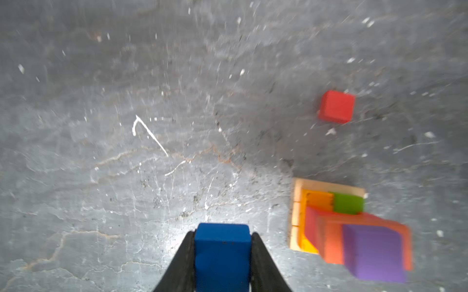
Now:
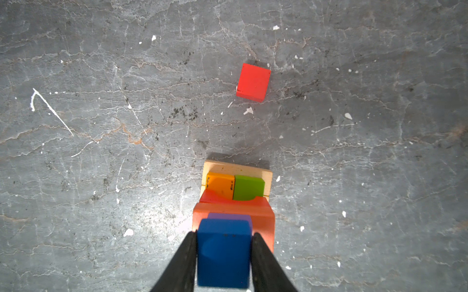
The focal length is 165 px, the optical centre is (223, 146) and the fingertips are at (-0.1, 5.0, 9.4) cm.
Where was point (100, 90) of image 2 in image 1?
[194, 116]
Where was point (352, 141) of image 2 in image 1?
[437, 158]
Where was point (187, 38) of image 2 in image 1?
[272, 71]
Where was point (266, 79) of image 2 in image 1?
[351, 103]
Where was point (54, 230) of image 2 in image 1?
[144, 246]
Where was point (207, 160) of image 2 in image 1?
[294, 177]
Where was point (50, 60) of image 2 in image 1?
[153, 92]
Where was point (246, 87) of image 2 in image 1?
[332, 111]
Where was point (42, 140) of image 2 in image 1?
[139, 160]
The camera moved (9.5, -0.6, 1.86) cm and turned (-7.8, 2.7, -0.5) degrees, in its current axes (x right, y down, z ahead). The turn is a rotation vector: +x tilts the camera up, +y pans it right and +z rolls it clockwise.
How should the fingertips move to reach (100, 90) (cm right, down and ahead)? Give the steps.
Same point in image 1: (194, 116)
Lens distortion: small
With the camera's turn undone = (194, 116) rotated by (7.8, -2.7, 0.5) degrees = (185, 91)
Disparity in x = 185 - 100 = 85 px
Pixels from centre = 185 - 223 = -38 px
Depth = (focal length × move right - pixels from centre × move ahead) / disparity = (165 × 9.5 - (-38) × 1.86) / 85 = (1567.5 - (-70.68)) / 85 = 1638.18 / 85 = 19.3 cm
Right of the camera ≈ -14.5 cm
Down from the camera ≈ -6.2 cm
From the fingertips = (right, down, depth) - fingertips = (-14.5, -6.2, 19.3) - (-0.1, 5.0, 9.4) = (-14.4, -11.2, 9.9) cm
Would the fingertips close on that exact spot? no
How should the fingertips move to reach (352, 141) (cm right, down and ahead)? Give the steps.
Same point in image 1: (437, 158)
Lens distortion: small
With the camera's turn undone = (437, 158) rotated by (7.8, -2.7, 0.5) degrees = (417, 137)
Disparity in x = 417 - 352 = 65 px
Pixels from centre = 417 - 223 = 194 px
Depth = (focal length × move right - pixels from centre × move ahead) / disparity = (165 × 9.5 - 194 × 1.86) / 65 = (1567.5 - 360.84) / 65 = 1206.66 / 65 = 18.6 cm
Right of the camera ≈ 14.7 cm
Down from the camera ≈ -0.5 cm
From the fingertips = (right, down, depth) - fingertips = (14.7, -0.5, 18.6) - (-0.1, 5.0, 9.4) = (14.8, -5.5, 9.2) cm
Would the fingertips close on that exact spot? no
